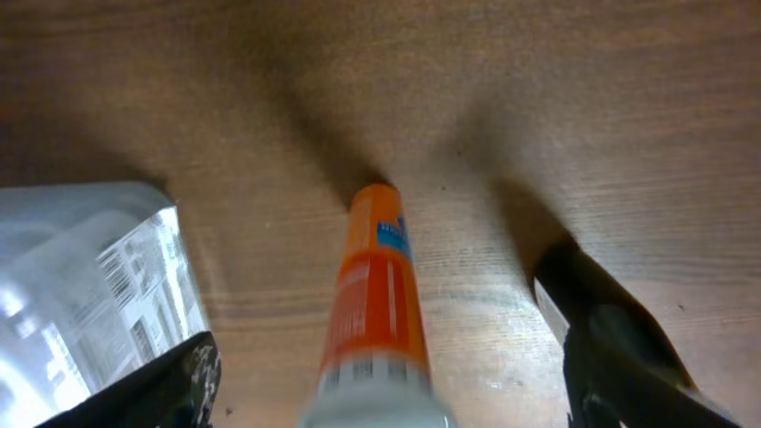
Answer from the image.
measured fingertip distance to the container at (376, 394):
0.9 in
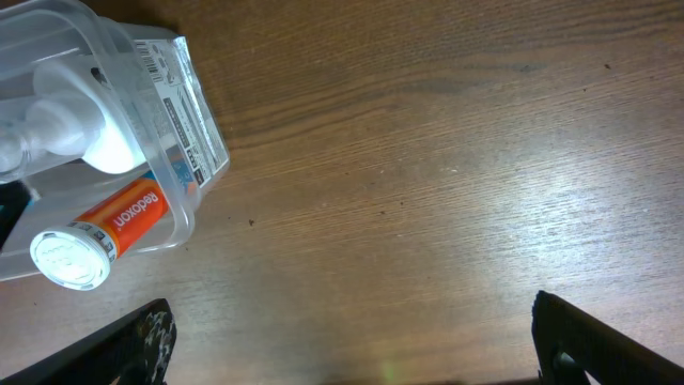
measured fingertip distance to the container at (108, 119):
6.1 in
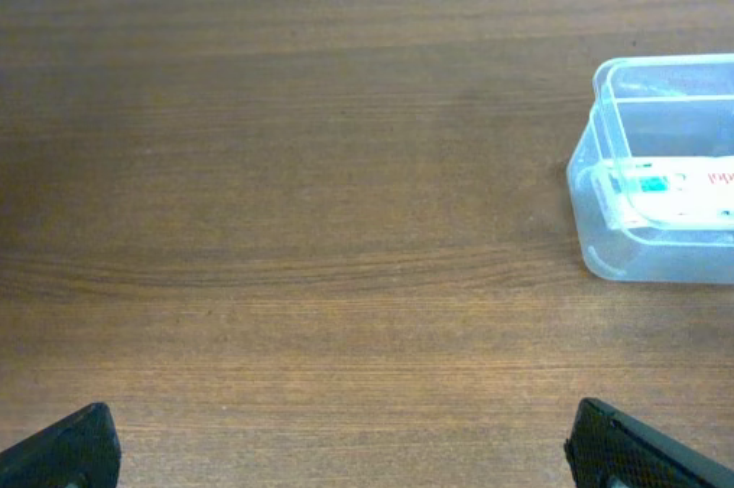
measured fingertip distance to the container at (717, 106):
15.6 in
